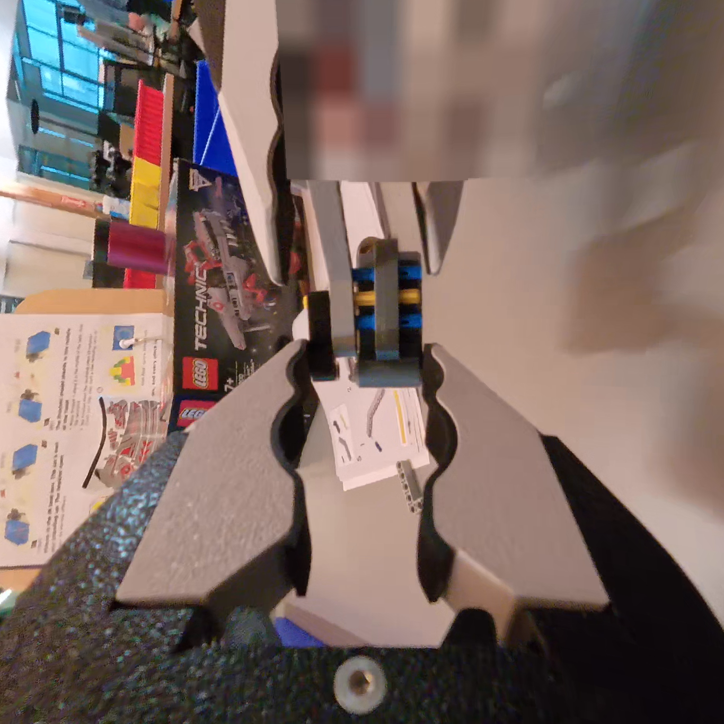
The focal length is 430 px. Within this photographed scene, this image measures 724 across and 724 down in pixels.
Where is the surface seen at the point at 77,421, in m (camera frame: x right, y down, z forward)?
(-0.323, 0.070, 0.482)

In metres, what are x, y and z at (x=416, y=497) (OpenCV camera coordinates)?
(0.037, 0.093, 0.283)

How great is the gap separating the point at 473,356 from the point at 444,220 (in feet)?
0.443

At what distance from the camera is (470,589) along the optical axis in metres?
0.065

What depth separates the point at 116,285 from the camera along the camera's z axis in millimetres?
2482

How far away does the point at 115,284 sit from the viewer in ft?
8.109

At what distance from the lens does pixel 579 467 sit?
0.085 metres

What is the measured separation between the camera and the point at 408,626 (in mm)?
282

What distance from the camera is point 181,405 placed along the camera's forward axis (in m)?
0.376

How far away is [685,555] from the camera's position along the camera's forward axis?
0.154 meters

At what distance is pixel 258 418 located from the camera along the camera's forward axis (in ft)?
0.321

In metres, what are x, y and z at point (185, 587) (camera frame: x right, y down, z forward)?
(-0.027, 0.034, 0.062)

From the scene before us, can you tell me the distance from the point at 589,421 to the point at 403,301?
11.2 cm

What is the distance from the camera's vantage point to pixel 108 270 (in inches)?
95.00
